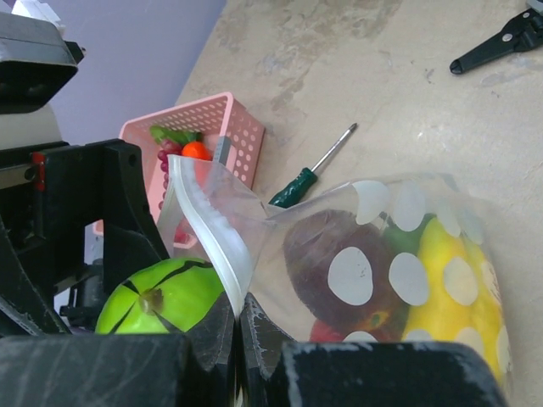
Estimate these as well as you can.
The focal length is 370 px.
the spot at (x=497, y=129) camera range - 35 cm
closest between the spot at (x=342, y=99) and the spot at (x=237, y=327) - the spot at (x=237, y=327)
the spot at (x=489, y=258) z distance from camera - 31 cm
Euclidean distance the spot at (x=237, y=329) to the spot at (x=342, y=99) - 41 cm
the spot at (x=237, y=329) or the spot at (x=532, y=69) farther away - the spot at (x=532, y=69)
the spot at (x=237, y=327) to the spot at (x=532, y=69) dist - 37 cm
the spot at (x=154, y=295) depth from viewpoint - 15 cm
